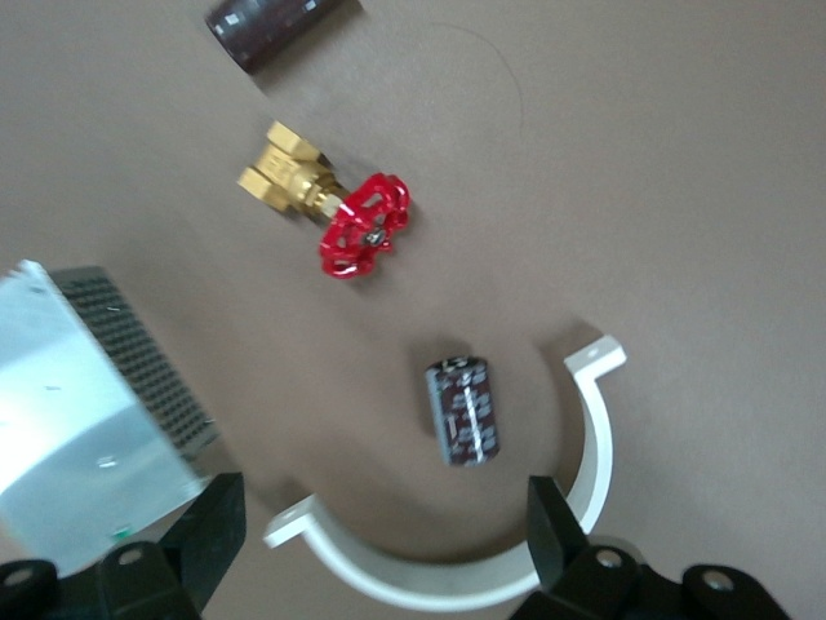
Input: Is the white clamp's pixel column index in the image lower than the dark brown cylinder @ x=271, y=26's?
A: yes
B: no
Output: B
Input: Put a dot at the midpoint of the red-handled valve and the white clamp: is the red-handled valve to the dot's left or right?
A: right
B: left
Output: B
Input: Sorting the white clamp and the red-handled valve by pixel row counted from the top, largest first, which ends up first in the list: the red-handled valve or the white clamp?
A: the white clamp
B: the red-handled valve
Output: A
